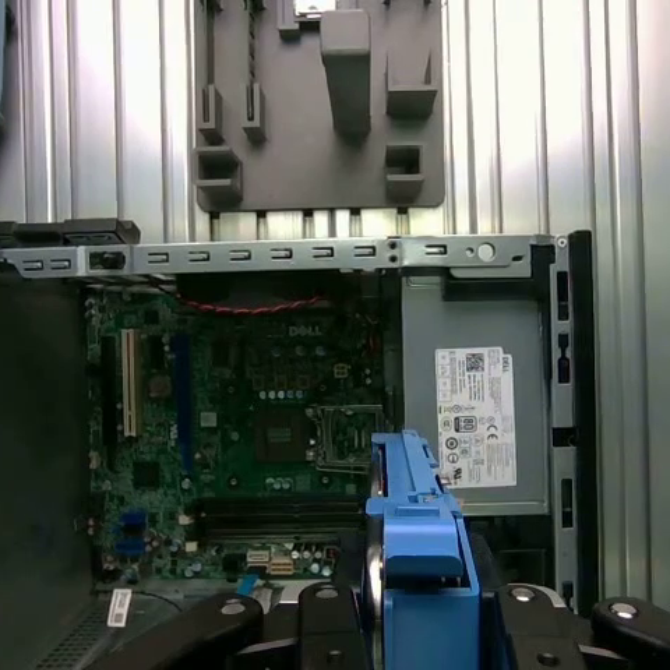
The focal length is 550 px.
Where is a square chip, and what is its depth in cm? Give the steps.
Position in the image: (279, 426)
Edges: (281, 408), (281, 461)
Size in the image = 461 − 408 = 53 px
True size ≈ 4.3 cm
Distance = focal length × true size / size in the image = 550 × 4.3 / 53 = 44.6 cm
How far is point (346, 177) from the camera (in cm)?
46.2
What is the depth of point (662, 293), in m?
0.47
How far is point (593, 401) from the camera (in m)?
0.29
